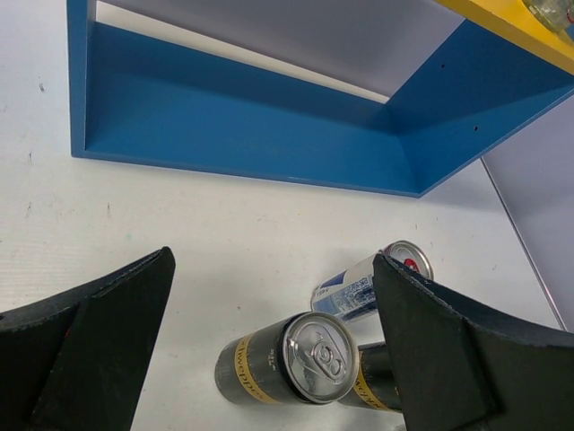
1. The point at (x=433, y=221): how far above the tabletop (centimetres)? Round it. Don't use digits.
zero centimetres
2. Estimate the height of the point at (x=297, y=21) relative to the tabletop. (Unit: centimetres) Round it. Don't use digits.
seven centimetres
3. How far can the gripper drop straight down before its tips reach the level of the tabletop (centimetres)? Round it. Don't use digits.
twenty-two centimetres
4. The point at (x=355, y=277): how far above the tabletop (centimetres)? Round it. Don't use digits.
eight centimetres
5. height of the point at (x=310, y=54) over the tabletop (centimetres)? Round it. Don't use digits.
two centimetres
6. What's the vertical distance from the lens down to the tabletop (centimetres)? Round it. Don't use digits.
thirty-four centimetres
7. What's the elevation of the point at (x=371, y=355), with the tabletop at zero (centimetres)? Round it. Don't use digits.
ten centimetres
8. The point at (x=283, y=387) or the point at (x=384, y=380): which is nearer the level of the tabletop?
the point at (x=384, y=380)
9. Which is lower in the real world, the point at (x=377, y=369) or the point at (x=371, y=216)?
the point at (x=371, y=216)
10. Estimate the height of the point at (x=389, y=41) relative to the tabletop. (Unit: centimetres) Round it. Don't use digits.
nine centimetres
